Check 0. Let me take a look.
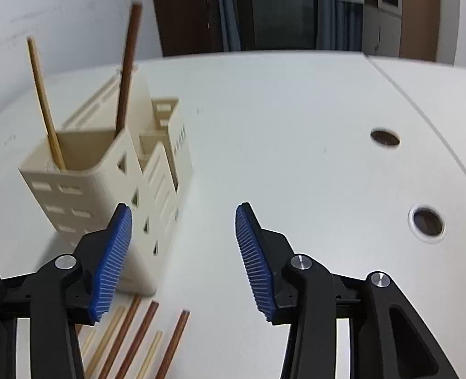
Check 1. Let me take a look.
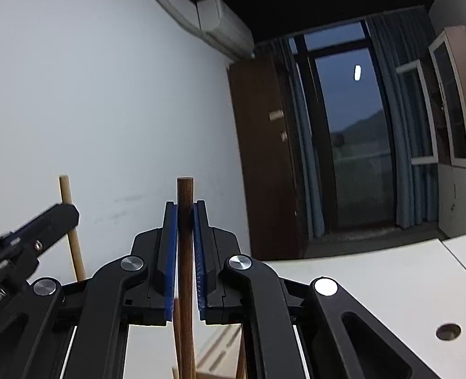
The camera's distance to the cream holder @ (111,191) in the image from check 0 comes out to 17.3 centimetres.
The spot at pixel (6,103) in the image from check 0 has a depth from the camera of 69.2 centimetres.
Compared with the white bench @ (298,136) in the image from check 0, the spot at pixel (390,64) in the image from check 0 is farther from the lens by 25.4 centimetres.
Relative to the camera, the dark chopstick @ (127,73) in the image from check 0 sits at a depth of 15.9 centimetres.
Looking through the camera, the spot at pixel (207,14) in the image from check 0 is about 180.1 centimetres away.
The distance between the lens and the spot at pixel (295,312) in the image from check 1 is 7.7 centimetres.
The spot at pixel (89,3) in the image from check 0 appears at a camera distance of 102.8 centimetres.
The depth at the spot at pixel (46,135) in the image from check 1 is 79.0 centimetres.
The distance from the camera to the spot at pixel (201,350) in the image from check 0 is 23.2 centimetres.
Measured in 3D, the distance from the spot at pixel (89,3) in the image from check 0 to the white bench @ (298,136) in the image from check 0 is 129.5 centimetres.
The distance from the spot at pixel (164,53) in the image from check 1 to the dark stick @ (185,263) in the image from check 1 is 166.6 centimetres.
